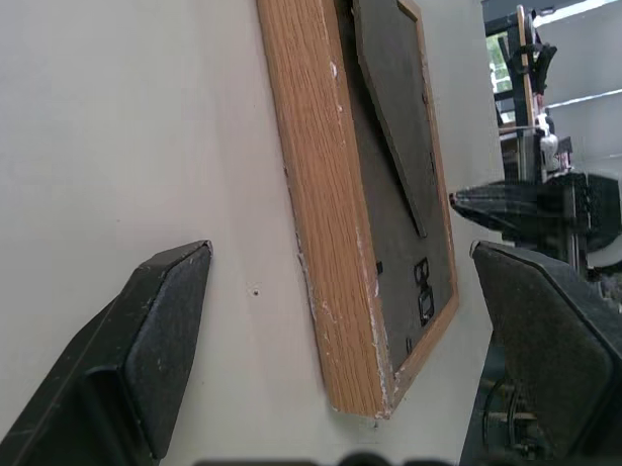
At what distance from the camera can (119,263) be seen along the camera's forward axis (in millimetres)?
86

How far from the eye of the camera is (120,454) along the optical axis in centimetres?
6.1

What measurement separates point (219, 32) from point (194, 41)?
0.44 inches

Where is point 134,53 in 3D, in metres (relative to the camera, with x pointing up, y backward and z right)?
(0.042, -0.092, -0.041)

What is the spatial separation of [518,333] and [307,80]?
0.092 m

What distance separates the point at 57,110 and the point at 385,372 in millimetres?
113

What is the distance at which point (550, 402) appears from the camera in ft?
0.231

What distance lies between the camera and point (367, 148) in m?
0.143

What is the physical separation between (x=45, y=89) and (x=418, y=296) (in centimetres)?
15.6

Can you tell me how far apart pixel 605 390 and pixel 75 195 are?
0.099 meters

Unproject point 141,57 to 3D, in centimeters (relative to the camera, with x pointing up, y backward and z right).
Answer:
(4.2, -9.3, -4.0)

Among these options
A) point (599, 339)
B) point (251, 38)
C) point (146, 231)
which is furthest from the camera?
point (251, 38)

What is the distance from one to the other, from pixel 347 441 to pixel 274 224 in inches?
3.35

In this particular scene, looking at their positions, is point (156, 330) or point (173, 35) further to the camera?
point (173, 35)

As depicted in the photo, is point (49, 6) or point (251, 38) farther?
point (251, 38)

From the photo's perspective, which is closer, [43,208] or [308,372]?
[43,208]

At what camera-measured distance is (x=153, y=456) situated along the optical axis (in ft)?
0.218

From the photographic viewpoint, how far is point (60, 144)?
78 mm

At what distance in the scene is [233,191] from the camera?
11.2cm

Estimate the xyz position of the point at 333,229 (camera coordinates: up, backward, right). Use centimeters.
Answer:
(0.1, -12.6, 0.7)

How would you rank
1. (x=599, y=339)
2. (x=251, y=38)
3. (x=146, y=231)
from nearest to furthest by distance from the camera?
(x=599, y=339)
(x=146, y=231)
(x=251, y=38)

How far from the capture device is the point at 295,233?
0.133 meters

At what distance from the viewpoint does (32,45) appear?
0.247 ft
